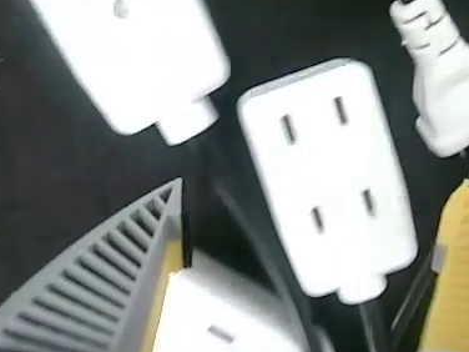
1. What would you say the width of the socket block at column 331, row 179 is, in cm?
About 2.8 cm
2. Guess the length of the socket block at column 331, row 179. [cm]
About 5.1 cm
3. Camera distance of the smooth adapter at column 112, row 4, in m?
About 0.108 m
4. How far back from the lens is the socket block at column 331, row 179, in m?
About 0.114 m
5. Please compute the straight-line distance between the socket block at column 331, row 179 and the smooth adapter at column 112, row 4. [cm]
About 5.5 cm
